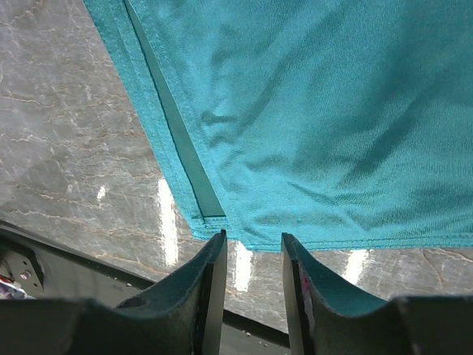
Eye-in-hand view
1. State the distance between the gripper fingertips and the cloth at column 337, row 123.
7.4 centimeters
